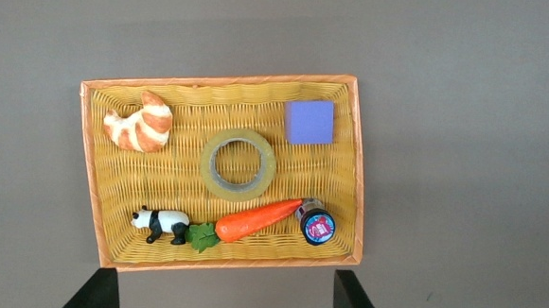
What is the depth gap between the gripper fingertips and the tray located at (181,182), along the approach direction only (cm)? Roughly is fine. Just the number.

43

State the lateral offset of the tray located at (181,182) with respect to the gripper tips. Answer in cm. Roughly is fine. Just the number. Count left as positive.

10

